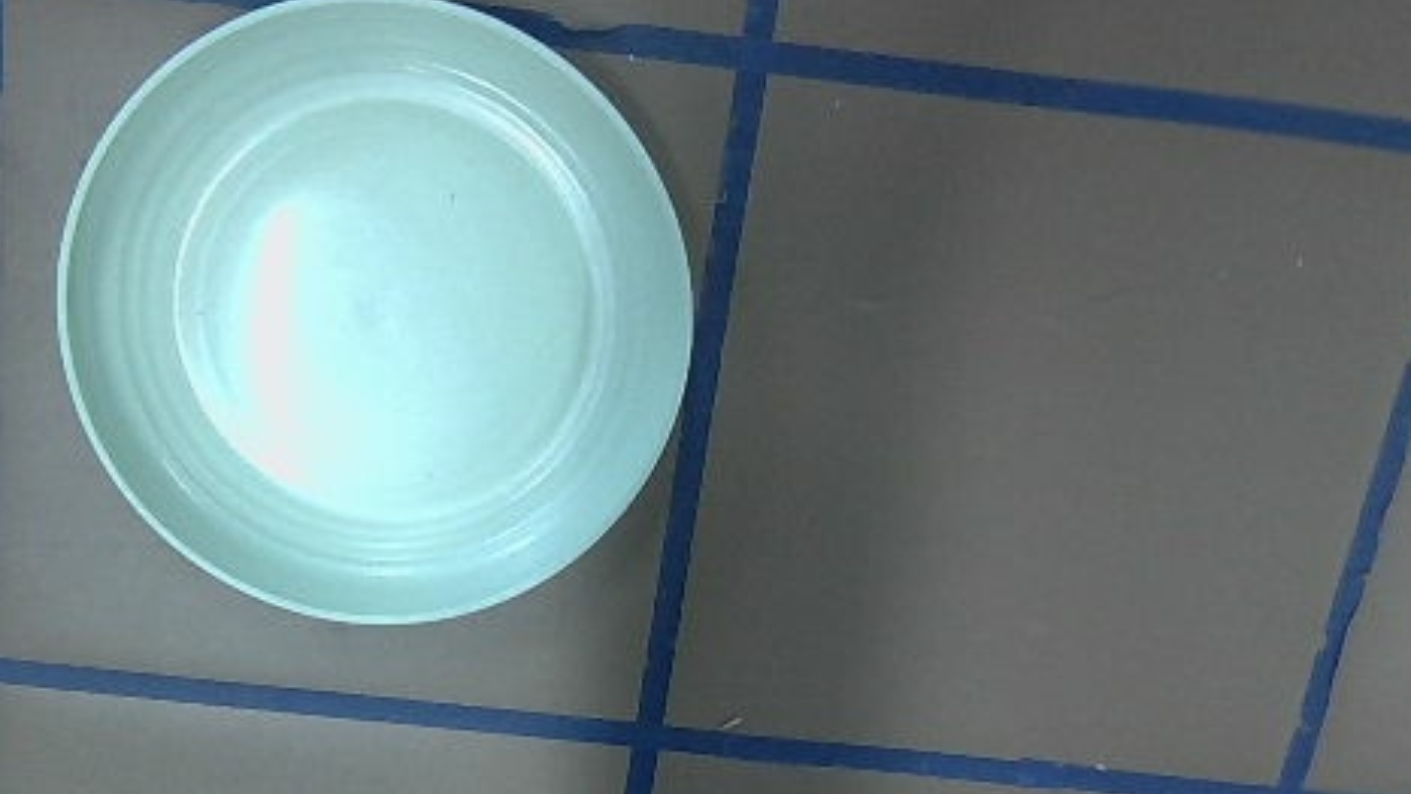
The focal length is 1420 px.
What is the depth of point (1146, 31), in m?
0.438
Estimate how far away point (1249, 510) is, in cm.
48.7
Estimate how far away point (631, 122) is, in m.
0.445
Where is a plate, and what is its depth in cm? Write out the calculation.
Location: (380, 280)
Endpoints: (59, 307), (688, 307)
Span in pixels = 688 - 59 = 629 px
Real span ≈ 19.5 cm
Distance = focal length · real span / span in pixels = 1420 · 19.5 / 629 = 44.0 cm
